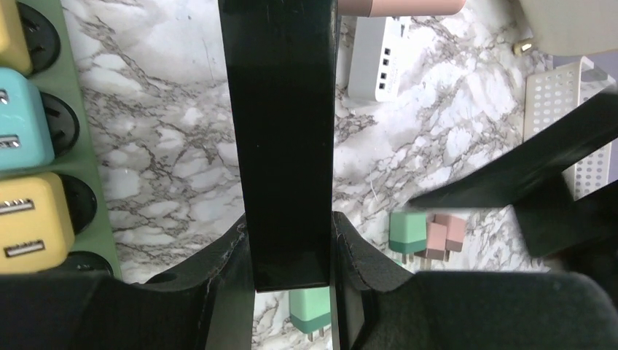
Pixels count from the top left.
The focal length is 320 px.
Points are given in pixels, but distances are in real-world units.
Query: From point (474, 63), how far is point (396, 270)?
Result: 497 mm
Query: point (214, 183) or point (111, 210) nearer to camera
Result: Point (111, 210)
Query: Give the depth of point (483, 168) relative to the camera.
Result: 187 mm
